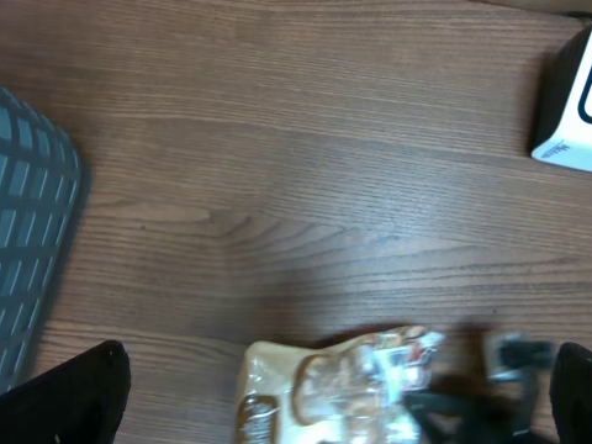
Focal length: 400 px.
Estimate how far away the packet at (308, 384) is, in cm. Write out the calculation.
Real size ≈ 17.9 cm
Edges: (238, 384), (427, 384)
Size in the image = 427 − 238 = 189 px
Depth = focal length × real size ÷ size in the image = 400 × 17.9 ÷ 189 = 37.9 cm
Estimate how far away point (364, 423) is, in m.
0.365
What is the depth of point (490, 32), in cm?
41.8
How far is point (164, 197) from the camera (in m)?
0.395
